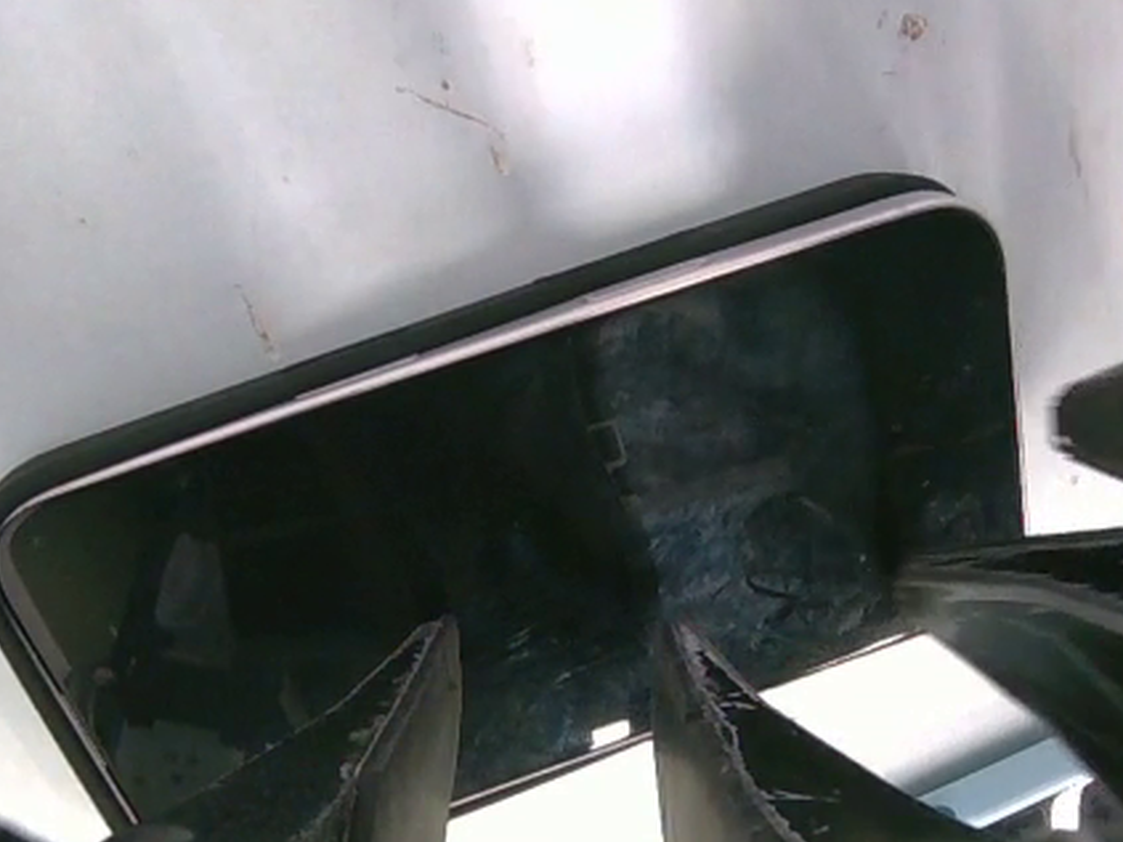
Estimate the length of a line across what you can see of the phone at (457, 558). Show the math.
True size ≈ 15.1 cm
Endpoints: (39, 704), (1009, 367)
Apparent size = √((1009 − 39)² + (704 − 367)²) = 1027 px
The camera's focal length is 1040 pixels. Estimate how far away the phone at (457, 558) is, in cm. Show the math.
Depth = focal length × true size ÷ apparent size = 1040 × 15.1 ÷ 1027 = 15.3 cm
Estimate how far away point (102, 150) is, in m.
0.13
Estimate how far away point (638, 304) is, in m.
0.14
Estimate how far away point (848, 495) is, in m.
0.16
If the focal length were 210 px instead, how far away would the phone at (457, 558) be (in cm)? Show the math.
Depth = focal length × true size ÷ apparent size = 210 × 15.1 ÷ 1027 = 3.1 cm
